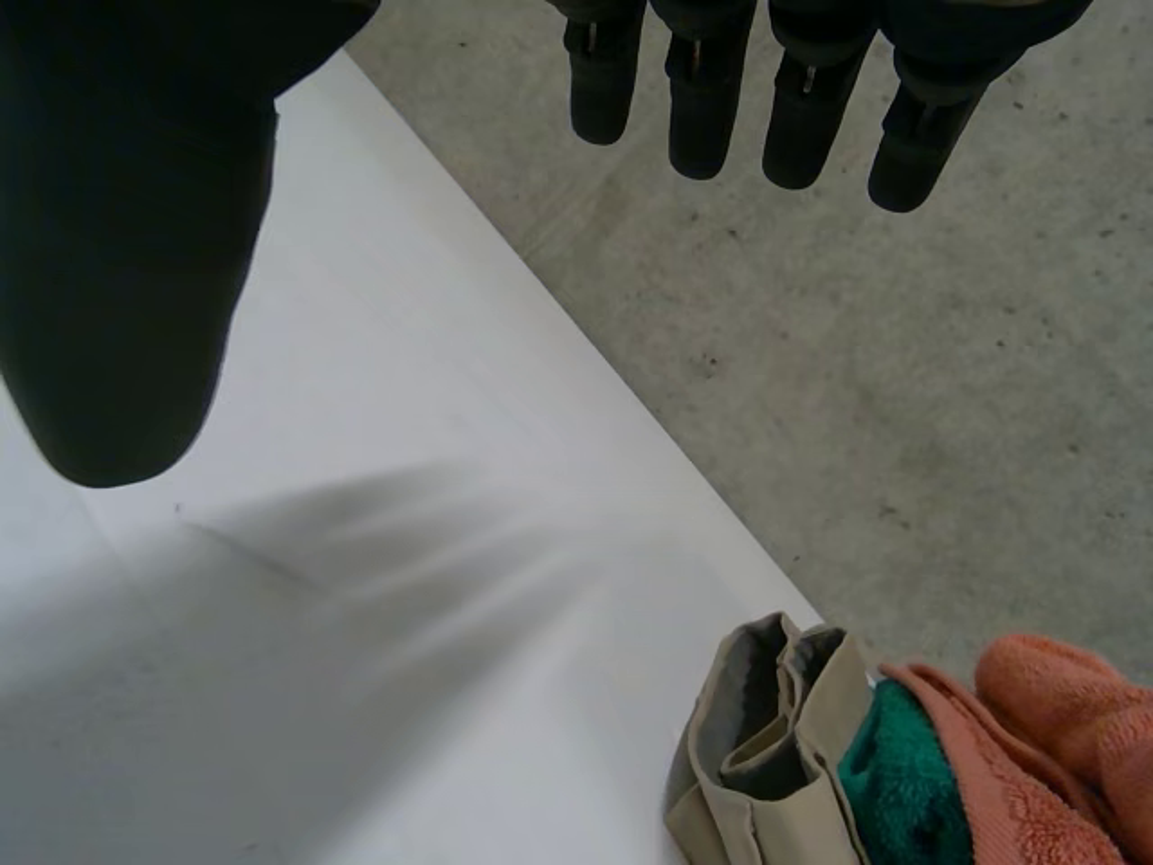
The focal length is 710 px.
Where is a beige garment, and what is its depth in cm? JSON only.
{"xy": [766, 761], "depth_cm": 26.5}
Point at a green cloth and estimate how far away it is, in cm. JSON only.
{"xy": [898, 779], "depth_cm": 24.7}
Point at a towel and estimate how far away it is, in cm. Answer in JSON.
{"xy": [1051, 692], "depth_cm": 28.5}
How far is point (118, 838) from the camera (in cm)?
13.8
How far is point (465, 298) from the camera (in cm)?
50.7
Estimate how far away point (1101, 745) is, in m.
0.25
